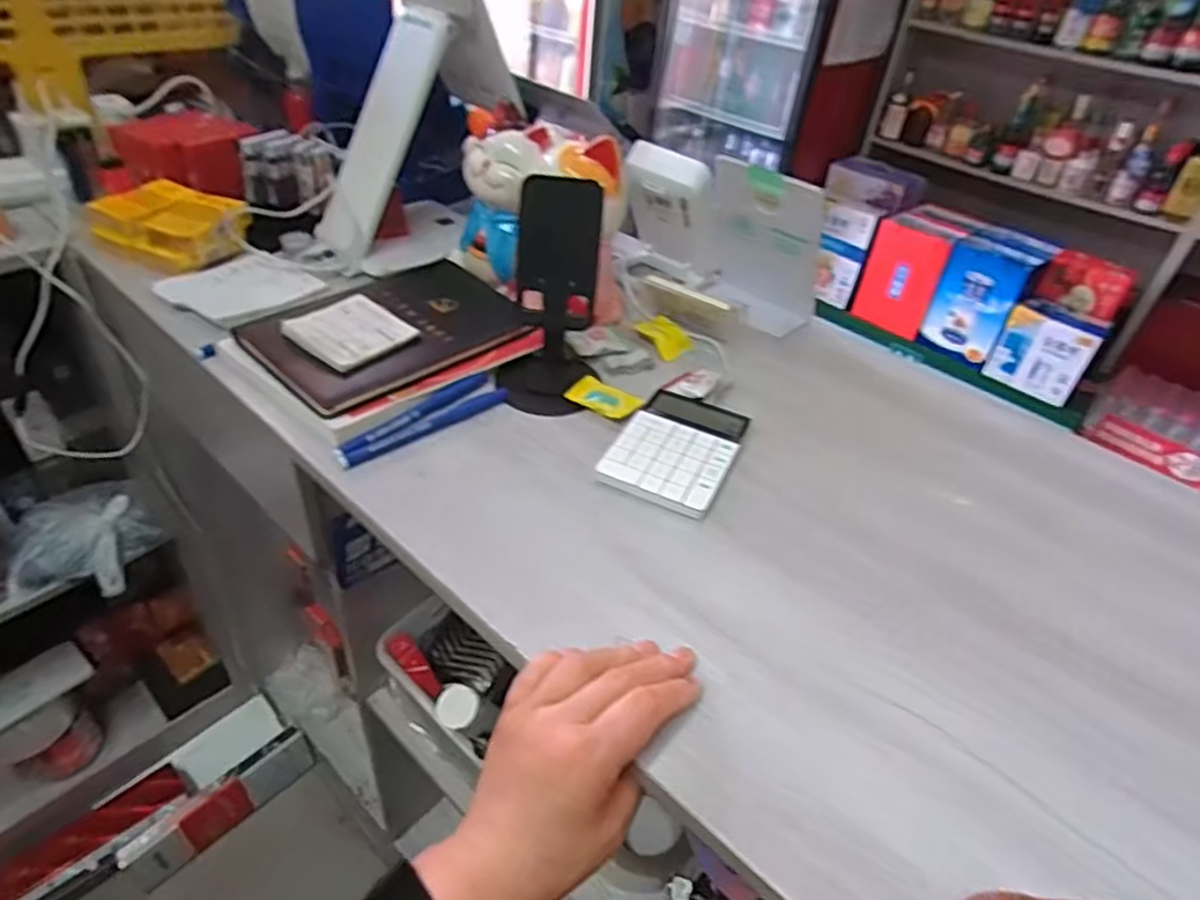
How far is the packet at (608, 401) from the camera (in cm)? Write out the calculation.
Edge pixels: (572, 385), (634, 412)
Real size ≈ 5.6 cm
Apparent size = √((634 − 572)² + (412 − 385)²) = 68 px
Focal length ≈ 720 px
Distance from the camera = focal length × real size / apparent size = 720 × 5.6 / 68 = 59.3 cm
